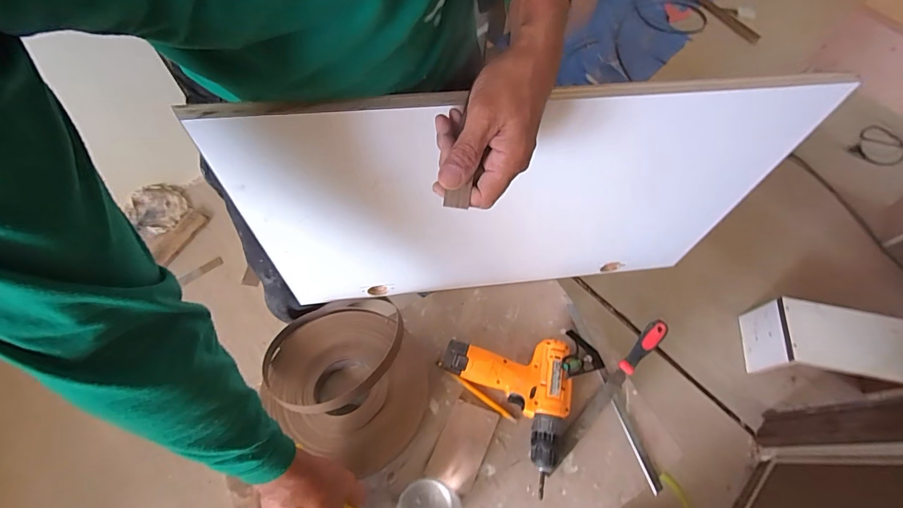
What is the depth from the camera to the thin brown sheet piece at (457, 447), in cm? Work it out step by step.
Opposite edges: (482, 407), (448, 486)
True size across the view ≈ 12.9 cm
Size in the image = sqrt((482 - 448)^2 + (486 - 407)^2) = 86 px
Focal length ≈ 410 px
Distance = focal length * true size / size in the image = 410 * 12.9 / 86 = 61.5 cm
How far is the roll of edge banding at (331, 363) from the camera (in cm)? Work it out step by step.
Opposite edges: (362, 298), (362, 478)
True size across the view ≈ 27.4 cm
Size in the image = 478 - 298 = 180 px
Distance = focal length * true size / size in the image = 410 * 27.4 / 180 = 62.4 cm
